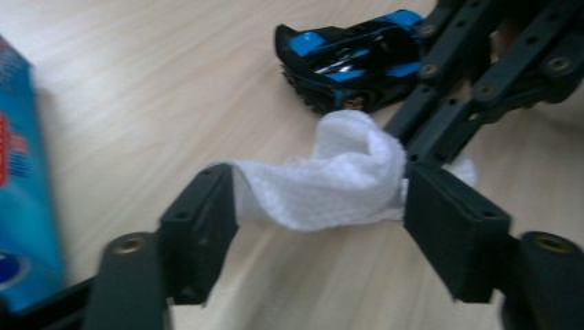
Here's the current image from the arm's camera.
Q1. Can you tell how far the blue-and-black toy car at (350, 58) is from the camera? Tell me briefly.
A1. The depth of the blue-and-black toy car at (350, 58) is 18.2 centimetres.

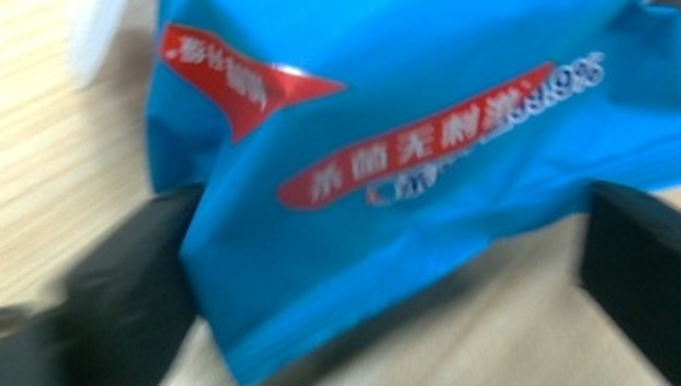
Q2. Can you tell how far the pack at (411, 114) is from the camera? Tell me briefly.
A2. The depth of the pack at (411, 114) is 6.9 centimetres.

